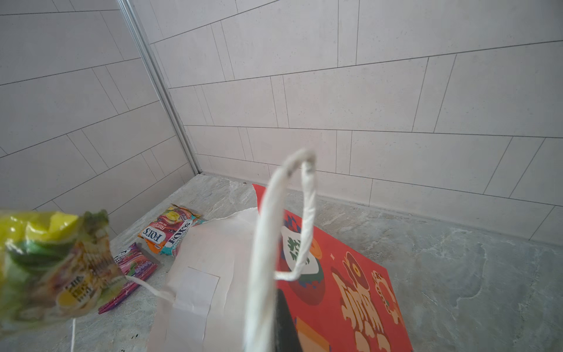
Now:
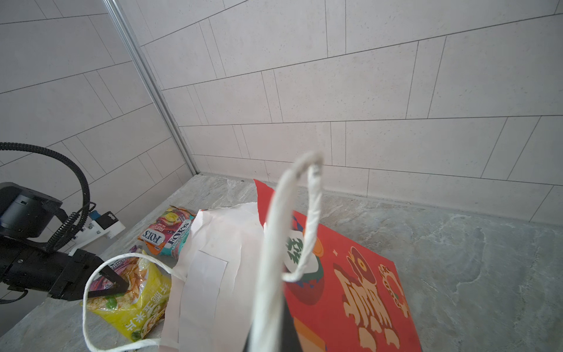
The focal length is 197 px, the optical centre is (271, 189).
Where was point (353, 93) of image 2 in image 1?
[361, 103]
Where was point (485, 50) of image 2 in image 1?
[493, 70]
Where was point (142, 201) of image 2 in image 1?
[143, 198]
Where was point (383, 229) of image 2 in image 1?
[385, 240]
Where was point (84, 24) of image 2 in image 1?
[96, 19]
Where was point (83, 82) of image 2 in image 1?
[91, 76]
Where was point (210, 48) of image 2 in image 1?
[220, 50]
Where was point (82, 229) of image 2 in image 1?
moved
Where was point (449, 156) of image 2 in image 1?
[452, 171]
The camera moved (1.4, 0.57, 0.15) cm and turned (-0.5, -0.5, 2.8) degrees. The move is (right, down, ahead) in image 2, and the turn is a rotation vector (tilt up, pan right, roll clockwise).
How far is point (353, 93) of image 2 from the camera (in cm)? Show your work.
Match in image 1: (361, 103)
Lens distortion: small, but non-square pixels can throw off triangulation
Depth: about 44.1 cm
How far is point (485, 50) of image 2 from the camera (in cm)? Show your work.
Match in image 1: (493, 70)
Lens distortion: small, but non-square pixels can throw off triangulation
Depth: about 31.5 cm
